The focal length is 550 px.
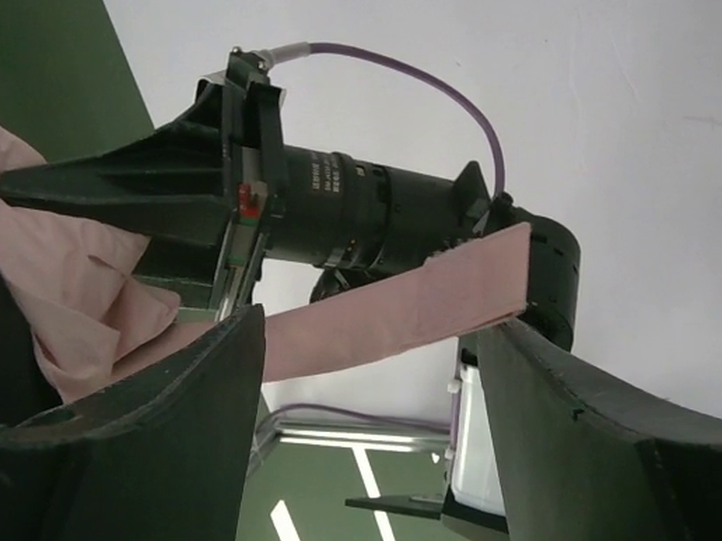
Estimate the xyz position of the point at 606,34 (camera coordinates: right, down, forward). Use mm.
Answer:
(251, -242, 542)

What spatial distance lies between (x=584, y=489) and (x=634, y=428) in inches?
0.54

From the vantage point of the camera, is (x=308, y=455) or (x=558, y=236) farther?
(x=308, y=455)

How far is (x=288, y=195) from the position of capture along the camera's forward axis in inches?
9.77

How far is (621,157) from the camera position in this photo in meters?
0.585

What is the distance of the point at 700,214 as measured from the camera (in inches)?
22.65

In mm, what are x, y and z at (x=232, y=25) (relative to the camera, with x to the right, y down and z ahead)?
(-168, -322, 712)

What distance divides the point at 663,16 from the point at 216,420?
591mm

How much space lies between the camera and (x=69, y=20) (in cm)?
161.4

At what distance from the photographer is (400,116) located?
26.41 inches

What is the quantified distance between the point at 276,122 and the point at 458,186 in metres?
0.103

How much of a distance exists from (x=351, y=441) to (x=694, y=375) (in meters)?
0.568

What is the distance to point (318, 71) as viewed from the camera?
2.267 ft

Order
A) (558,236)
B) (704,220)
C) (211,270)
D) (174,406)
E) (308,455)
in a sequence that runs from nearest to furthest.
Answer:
(174,406), (211,270), (558,236), (704,220), (308,455)

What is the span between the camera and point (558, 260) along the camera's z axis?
0.287 m

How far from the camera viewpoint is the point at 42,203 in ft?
0.644

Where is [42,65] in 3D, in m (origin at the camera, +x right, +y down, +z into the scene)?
(-1.023, -0.662, 1.753)

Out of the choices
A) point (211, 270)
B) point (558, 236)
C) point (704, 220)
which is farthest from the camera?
point (704, 220)

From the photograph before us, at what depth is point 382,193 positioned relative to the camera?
268 mm

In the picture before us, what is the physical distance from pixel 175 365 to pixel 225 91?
0.200 metres

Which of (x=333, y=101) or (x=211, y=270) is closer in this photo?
(x=211, y=270)

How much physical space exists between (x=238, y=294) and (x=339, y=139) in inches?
19.89

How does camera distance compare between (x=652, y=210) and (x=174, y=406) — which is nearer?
(x=174, y=406)
